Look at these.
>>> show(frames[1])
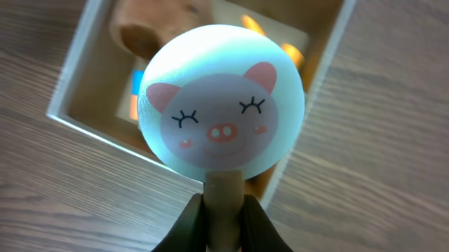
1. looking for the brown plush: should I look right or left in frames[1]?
left
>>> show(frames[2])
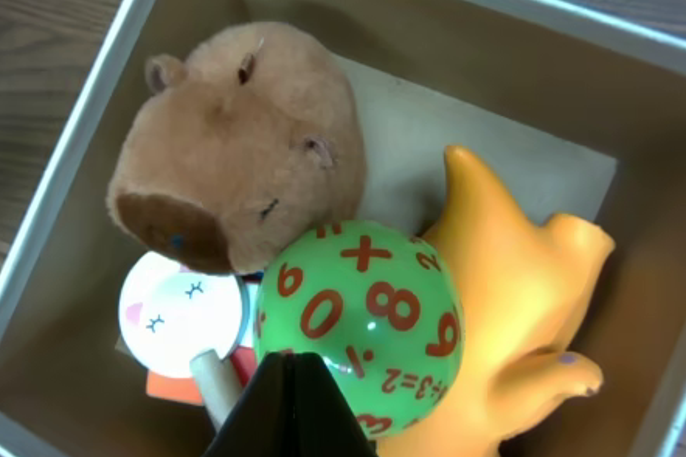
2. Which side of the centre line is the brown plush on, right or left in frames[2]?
left
